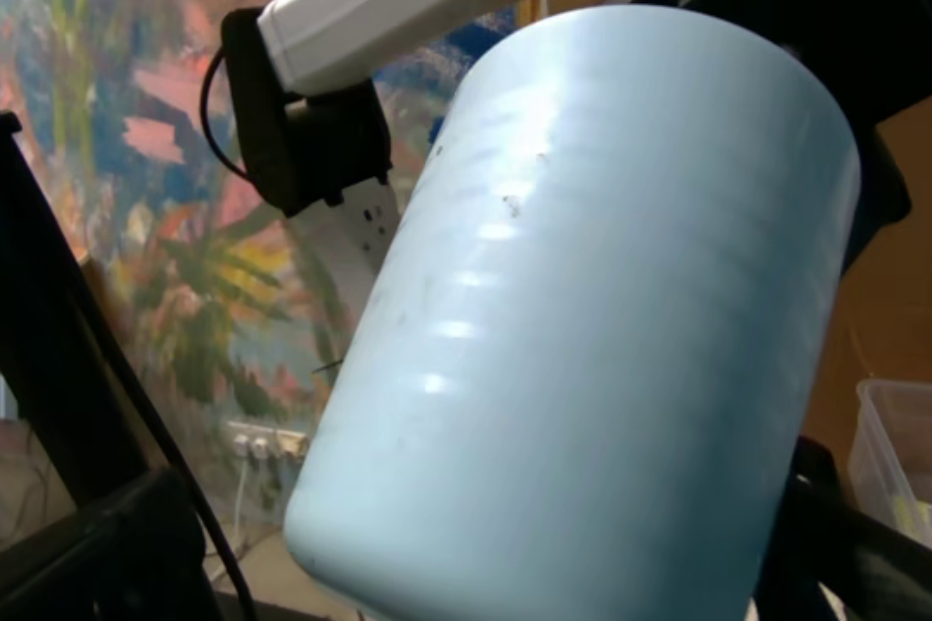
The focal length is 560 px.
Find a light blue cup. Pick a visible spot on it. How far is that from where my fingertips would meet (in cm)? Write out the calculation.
Where the fingertips would meet: pixel (446, 513), depth ≈ 9.5 cm
Light blue cup: pixel (543, 474), depth ≈ 5.7 cm
Forward = object depth − fingertip depth = 5.7 − 9.5 = -3.8 cm
Right of the fingertips ≈ 1.0 cm
Down from the fingertips ≈ -1.8 cm
Straight-line distance = √(forward² + right² + down²) = √((-3.8)² + 1.0² + (-1.8)²) = 4.3 cm
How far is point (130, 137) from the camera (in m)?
1.132
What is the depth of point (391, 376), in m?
0.069
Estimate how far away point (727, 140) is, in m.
0.068
